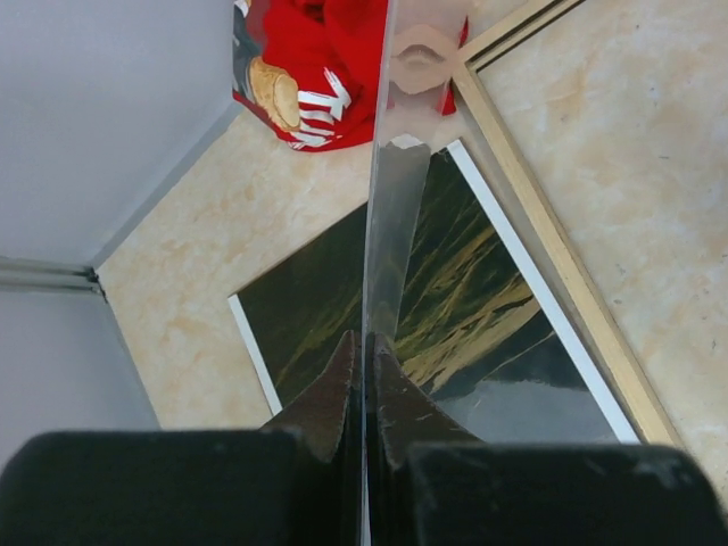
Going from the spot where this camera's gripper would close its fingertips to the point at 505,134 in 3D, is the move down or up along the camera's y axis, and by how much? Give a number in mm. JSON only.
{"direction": "up", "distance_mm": 139}

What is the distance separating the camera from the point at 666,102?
376mm

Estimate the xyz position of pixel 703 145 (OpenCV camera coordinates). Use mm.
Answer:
(254, -96, 362)

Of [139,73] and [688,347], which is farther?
[139,73]

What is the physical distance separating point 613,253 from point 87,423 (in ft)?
1.94

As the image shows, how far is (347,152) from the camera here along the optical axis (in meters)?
0.50

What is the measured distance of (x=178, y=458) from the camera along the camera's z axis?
0.04 metres

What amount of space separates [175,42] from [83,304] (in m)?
0.39

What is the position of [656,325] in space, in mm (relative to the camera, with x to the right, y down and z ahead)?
(220, 40, 366)

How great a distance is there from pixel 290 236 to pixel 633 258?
32.4 cm

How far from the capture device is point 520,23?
1.405 ft

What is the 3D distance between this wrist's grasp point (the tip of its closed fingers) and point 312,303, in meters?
0.36

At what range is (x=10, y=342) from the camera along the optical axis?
0.57 metres

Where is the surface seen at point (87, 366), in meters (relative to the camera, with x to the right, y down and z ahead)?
(-0.355, 0.120, 0.626)

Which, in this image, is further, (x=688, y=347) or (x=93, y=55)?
(x=93, y=55)

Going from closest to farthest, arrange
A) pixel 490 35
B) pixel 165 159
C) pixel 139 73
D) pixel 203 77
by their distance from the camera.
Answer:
pixel 490 35
pixel 139 73
pixel 203 77
pixel 165 159

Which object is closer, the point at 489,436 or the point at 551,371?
the point at 489,436

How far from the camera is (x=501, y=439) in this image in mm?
66

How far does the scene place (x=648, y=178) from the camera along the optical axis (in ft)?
1.24

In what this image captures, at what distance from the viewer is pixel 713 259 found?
35.3 centimetres

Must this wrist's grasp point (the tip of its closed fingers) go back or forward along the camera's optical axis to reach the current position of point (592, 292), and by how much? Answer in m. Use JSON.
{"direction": "forward", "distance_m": 0.228}

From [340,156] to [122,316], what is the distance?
14.35 inches

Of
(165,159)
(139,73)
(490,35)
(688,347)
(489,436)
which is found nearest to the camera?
(489,436)

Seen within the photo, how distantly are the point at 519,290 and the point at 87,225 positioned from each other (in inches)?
21.47

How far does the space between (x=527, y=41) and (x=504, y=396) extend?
0.31m

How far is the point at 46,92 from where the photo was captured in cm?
47.4

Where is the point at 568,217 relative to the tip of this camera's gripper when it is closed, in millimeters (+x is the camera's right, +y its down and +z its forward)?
(167, -65, 253)
